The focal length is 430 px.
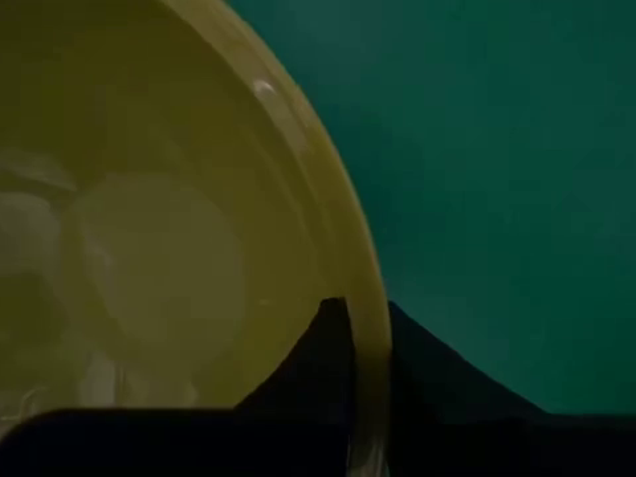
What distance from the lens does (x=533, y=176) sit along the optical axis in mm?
150

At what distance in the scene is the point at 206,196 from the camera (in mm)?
138

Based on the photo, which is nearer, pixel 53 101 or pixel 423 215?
pixel 53 101

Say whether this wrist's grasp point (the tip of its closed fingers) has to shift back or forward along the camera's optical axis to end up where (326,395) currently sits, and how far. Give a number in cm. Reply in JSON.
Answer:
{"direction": "back", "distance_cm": 4.9}

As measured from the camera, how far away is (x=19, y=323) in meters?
0.154

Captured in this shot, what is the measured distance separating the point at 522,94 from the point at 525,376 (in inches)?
4.11

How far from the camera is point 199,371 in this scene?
15.0 cm

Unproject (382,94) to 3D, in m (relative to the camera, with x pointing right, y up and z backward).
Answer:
(0.022, 0.050, -0.150)

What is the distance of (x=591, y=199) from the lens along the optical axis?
0.149m

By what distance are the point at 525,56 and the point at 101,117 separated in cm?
13.7

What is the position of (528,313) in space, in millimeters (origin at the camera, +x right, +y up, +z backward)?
(78, -28, -160)

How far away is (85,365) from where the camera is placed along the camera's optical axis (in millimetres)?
154

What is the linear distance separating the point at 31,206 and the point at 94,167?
1.11 inches

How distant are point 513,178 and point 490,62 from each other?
4.0 cm

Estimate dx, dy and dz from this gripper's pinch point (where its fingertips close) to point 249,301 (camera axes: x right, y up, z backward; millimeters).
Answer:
(-33, -2, -33)

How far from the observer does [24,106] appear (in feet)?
0.423

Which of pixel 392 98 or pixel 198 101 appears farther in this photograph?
pixel 392 98

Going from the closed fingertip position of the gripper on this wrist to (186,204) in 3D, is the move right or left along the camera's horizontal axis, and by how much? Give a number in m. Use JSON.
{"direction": "left", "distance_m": 0.054}

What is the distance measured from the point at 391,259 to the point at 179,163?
0.267 ft

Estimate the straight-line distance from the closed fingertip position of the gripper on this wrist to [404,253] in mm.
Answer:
57

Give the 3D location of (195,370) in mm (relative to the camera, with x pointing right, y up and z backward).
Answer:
(-43, -46, -150)

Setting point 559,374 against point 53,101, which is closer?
point 53,101

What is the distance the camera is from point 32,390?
6.09 inches

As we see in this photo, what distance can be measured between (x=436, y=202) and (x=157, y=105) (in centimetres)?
9.7

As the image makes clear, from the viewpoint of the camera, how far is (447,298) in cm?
16.2
